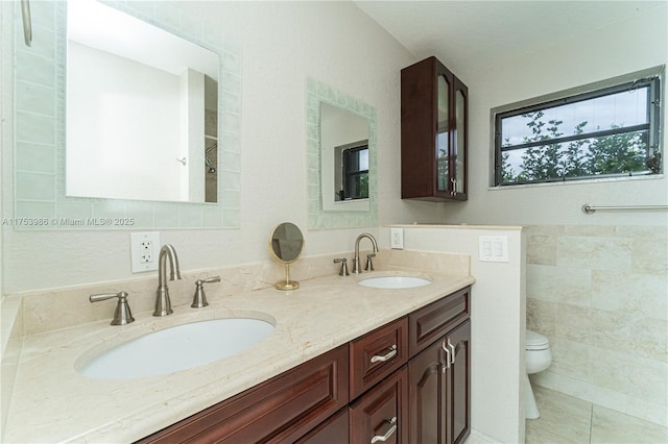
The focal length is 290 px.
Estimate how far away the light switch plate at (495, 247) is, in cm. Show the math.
Opposite edges: (478, 248), (508, 248)
Actual size ≈ 14.4 cm
Size in the image = 508 - 478 = 30 px
Depth = focal length × actual size / size in the image = 290 × 14.4 / 30 = 139.2 cm
